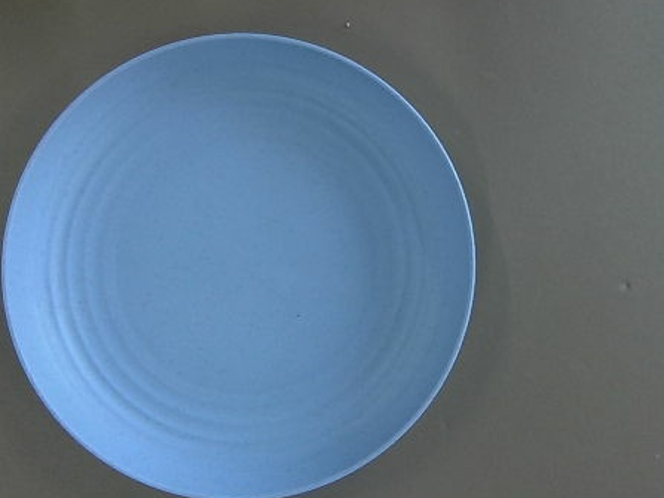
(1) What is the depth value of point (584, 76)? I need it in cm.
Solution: It's roughly 37.9 cm from the lens.
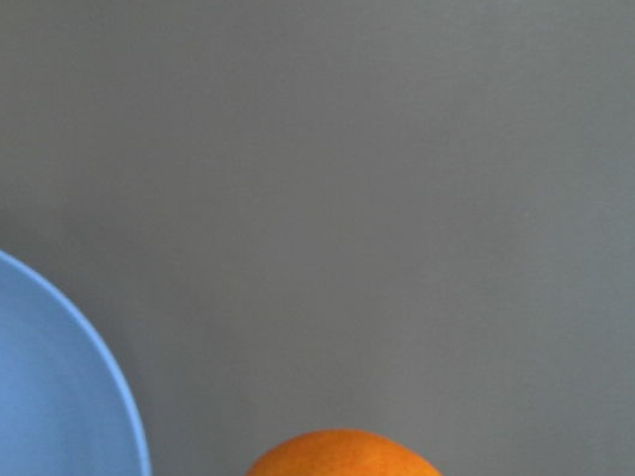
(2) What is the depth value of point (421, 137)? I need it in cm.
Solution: It's roughly 25.6 cm from the lens.
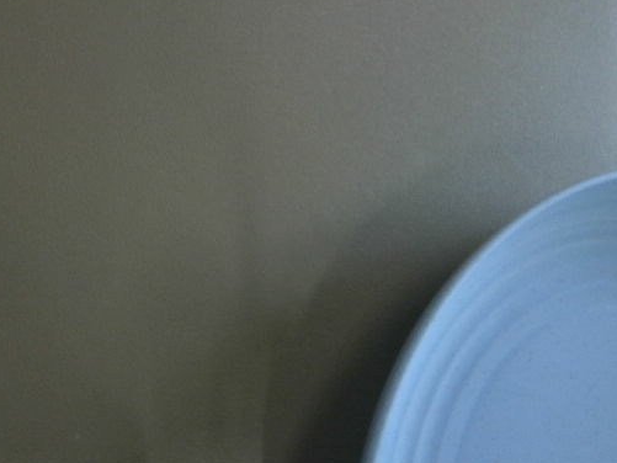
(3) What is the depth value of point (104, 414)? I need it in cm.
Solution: It's roughly 15.4 cm from the lens.
